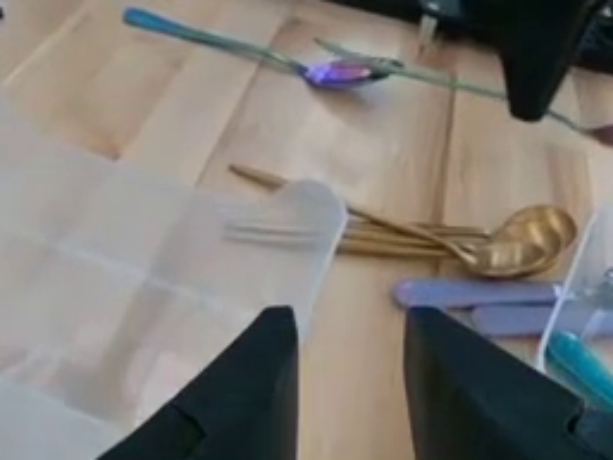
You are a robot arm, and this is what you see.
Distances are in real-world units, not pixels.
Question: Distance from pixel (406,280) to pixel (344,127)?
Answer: 14.4 cm

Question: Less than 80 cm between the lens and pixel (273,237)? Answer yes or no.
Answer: yes

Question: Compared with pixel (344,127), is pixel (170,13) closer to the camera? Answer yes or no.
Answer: no

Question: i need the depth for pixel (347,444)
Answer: 32.0 cm

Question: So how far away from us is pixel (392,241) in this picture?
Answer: 41.7 cm

